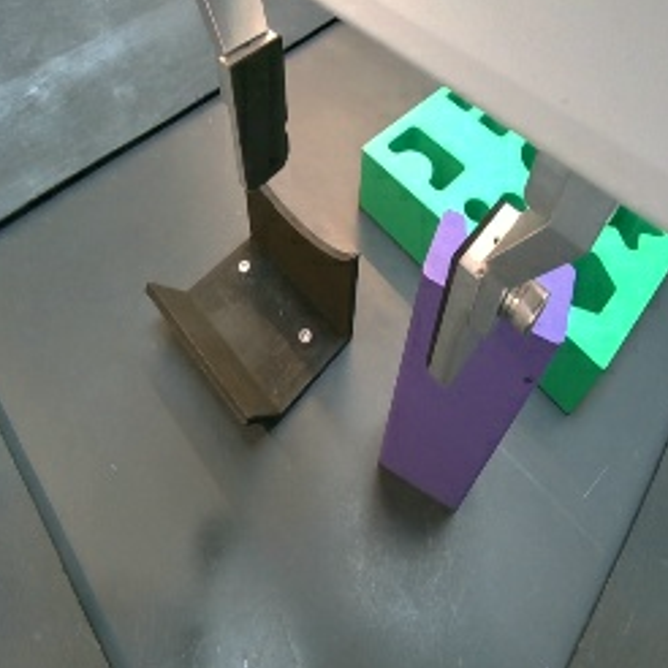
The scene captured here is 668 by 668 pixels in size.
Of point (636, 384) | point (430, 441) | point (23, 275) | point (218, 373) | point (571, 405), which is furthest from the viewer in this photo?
point (23, 275)

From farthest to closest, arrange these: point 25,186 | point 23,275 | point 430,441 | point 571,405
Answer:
1. point 25,186
2. point 23,275
3. point 571,405
4. point 430,441

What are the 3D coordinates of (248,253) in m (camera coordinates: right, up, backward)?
(-0.075, 0.053, -0.370)

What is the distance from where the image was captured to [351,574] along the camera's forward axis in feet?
0.871

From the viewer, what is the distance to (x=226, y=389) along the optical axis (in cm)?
27.7

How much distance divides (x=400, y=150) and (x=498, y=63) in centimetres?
34.1

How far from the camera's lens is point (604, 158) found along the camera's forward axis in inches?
2.54

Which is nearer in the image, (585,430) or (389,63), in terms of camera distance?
(585,430)

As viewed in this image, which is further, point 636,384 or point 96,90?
point 96,90

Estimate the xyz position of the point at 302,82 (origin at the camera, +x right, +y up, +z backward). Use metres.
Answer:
(-0.037, 0.225, -0.502)

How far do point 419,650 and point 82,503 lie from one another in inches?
8.90

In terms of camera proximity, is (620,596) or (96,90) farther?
(96,90)

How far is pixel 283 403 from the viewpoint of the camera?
308mm

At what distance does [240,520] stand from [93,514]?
97 millimetres

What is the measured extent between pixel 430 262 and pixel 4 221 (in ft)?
1.342

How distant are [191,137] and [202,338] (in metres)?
0.223

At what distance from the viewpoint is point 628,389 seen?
13.05 inches

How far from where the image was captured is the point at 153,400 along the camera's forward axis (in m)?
0.313

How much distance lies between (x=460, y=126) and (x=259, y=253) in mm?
204

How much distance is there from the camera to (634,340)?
13.87 inches

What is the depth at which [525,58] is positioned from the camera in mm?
67

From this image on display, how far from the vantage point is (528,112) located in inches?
2.77

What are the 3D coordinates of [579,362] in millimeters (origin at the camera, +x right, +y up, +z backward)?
(168, -15, -292)
